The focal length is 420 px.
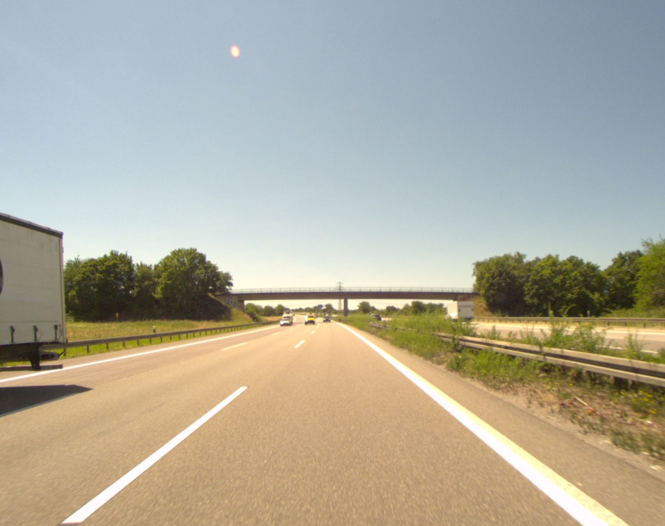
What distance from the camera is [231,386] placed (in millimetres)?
10111

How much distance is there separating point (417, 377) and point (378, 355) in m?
5.76

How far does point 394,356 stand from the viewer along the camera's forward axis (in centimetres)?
1568

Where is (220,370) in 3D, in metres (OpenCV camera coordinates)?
(-3.63, 3.54, 13.30)

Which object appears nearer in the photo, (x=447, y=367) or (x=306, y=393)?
(x=306, y=393)

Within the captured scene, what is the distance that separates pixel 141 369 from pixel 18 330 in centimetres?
541

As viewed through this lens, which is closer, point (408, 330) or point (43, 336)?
point (43, 336)

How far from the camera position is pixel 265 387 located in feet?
31.7

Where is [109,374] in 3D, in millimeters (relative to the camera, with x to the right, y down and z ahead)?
(-7276, 3674, 13436)

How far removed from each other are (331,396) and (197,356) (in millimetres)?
12503

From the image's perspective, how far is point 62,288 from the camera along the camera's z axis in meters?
11.1

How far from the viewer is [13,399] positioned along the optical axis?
9.36 metres

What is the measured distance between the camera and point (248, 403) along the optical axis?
310 inches

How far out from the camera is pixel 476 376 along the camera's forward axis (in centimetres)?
946

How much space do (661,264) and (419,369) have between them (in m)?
47.2

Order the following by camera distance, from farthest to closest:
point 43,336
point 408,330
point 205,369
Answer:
point 408,330 → point 205,369 → point 43,336

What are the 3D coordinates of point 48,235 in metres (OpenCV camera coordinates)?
(-7.12, -0.63, 10.84)

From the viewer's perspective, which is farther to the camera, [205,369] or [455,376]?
[205,369]

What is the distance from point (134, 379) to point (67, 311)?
2.57 meters

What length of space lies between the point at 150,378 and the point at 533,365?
10.3 m

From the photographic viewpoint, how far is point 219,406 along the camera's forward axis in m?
7.80

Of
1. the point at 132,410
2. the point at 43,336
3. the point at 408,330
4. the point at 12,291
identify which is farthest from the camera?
the point at 408,330

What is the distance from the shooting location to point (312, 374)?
11477 millimetres
